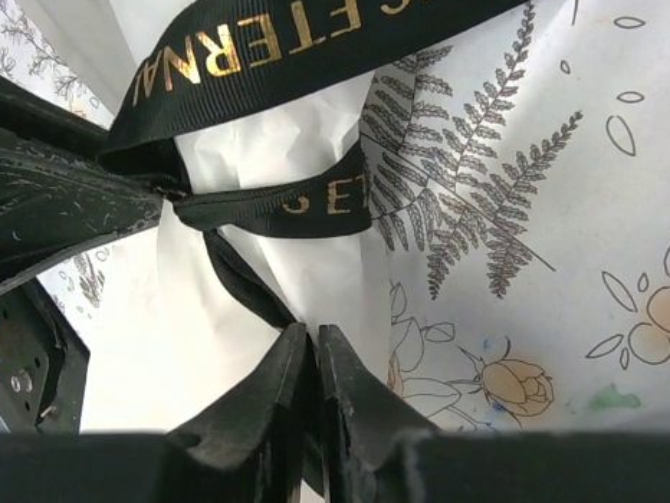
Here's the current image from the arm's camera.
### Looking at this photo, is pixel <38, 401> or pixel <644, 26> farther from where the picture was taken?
It's pixel <38, 401>.

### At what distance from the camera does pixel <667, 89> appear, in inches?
Approximately 4.7 inches.

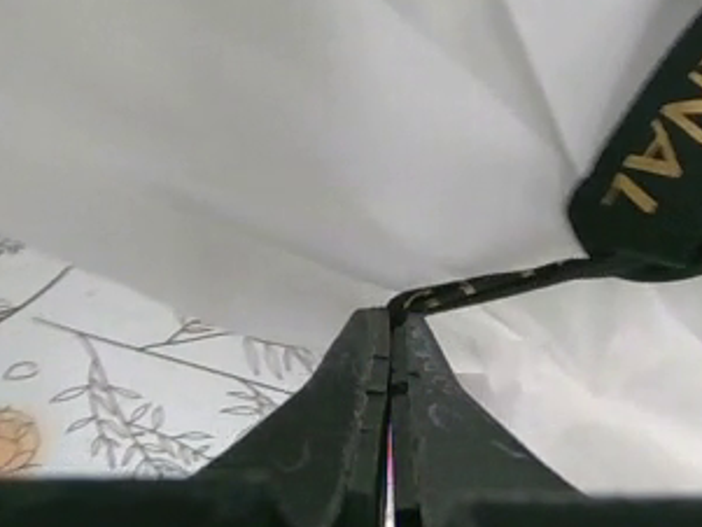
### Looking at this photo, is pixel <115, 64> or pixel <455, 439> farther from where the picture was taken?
It's pixel <115, 64>.

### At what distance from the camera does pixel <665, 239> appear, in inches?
Approximately 6.5 inches.

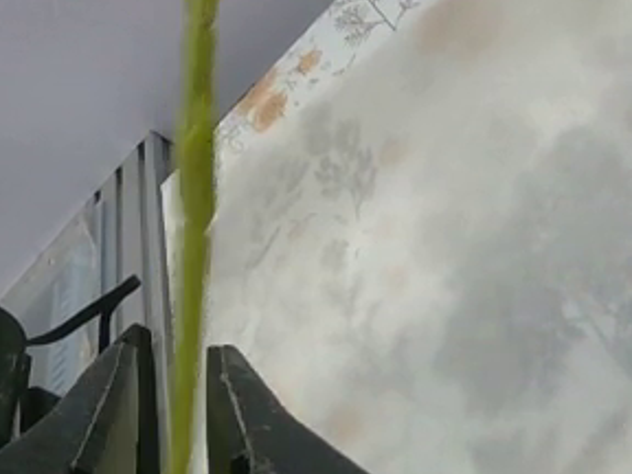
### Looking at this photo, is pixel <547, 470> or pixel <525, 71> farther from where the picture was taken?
It's pixel <525, 71>.

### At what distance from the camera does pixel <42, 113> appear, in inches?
Approximately 25.5 inches.

